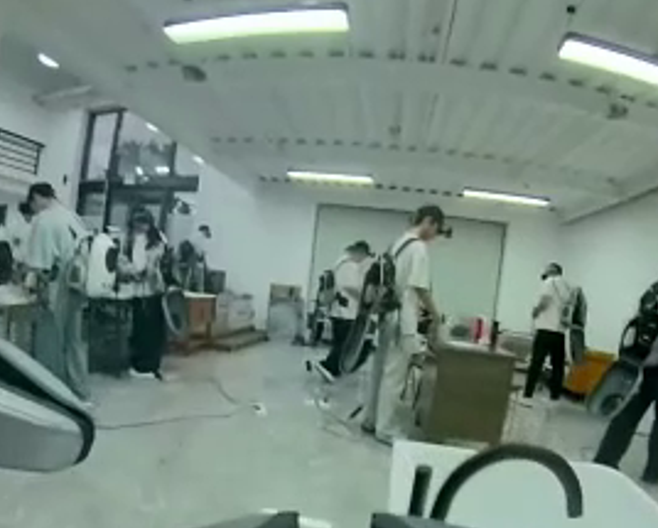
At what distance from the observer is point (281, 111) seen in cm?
415.0

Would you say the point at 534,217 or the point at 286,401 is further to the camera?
the point at 534,217

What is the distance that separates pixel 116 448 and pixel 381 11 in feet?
10.898

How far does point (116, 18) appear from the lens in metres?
2.475

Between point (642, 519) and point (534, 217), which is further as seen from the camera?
point (534, 217)

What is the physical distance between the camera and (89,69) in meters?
2.841

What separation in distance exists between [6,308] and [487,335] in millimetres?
3474

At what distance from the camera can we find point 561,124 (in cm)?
343.6

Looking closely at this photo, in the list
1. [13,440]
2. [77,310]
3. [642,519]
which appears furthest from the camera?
[77,310]

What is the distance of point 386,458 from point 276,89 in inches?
137.93

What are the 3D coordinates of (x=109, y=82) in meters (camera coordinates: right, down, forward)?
(-2.052, -1.787, 3.138)

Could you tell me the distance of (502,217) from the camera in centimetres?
511.6

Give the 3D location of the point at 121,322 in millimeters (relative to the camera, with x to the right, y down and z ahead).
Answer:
(-2095, 541, 3406)

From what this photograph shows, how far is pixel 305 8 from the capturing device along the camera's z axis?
79.90 inches

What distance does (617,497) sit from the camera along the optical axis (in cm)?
76.9

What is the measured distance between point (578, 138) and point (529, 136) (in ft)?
1.776

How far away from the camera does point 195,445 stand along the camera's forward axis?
204.4 centimetres

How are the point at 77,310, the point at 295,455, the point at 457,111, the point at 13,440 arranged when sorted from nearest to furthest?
the point at 13,440 < the point at 295,455 < the point at 77,310 < the point at 457,111

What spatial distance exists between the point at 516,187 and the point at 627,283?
6.449 feet

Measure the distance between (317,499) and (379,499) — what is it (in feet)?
1.086

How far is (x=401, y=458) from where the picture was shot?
0.948 meters

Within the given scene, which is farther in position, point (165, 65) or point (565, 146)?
point (565, 146)

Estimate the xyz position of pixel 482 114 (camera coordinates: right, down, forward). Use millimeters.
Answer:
(1558, -1577, 3620)
